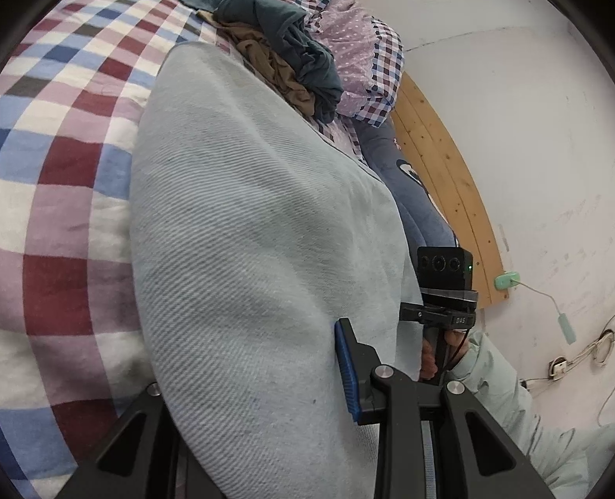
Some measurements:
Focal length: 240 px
In the actual world, the surface at x=244, y=394 is how far from the surface at x=305, y=190?
Answer: around 3.7 inches
Order the surface at x=396, y=189 and the surface at x=227, y=402 by distance to the camera: which is closest?
Answer: the surface at x=227, y=402
Estimate how far from the lens the surface at x=305, y=190 is.
Answer: around 4.6 inches
Which of these is closer to the viewer: the surface at x=159, y=191 or the surface at x=307, y=264?
Answer: the surface at x=159, y=191
Can you tell how far the surface at x=197, y=350 is from the camera?
Answer: around 2.4 inches
Give the depth of the surface at x=244, y=394 relative to the camera.
Answer: around 2.6 inches
The surface at x=396, y=189 is how far from the surface at x=197, y=350?
Answer: around 31.0 inches
